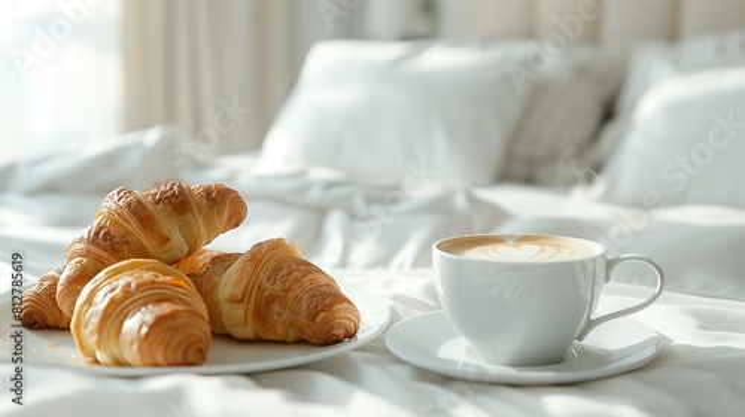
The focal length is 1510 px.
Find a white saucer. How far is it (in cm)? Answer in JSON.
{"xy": [577, 365], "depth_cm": 83.1}
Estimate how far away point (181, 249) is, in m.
0.881
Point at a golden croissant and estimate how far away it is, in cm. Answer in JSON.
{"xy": [148, 230], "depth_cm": 87.0}
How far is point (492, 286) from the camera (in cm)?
82.7
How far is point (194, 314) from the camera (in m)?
0.805
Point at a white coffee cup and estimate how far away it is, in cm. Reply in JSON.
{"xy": [528, 294], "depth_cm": 82.1}
